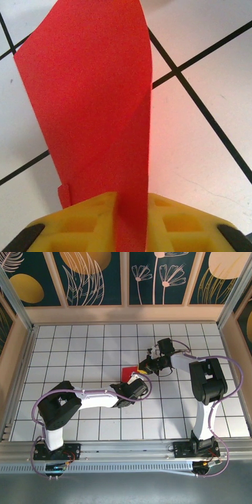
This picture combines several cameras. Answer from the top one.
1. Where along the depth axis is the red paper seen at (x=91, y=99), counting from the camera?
Maybe 13.5 cm.
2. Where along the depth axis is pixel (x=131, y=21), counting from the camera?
Maybe 13.7 cm.
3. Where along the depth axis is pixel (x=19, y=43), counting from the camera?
Maybe 17.8 cm.
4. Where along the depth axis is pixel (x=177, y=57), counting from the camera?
Maybe 13.4 cm.
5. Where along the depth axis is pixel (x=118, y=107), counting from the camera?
Maybe 12.6 cm.
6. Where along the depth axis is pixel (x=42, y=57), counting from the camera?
Maybe 15.8 cm.
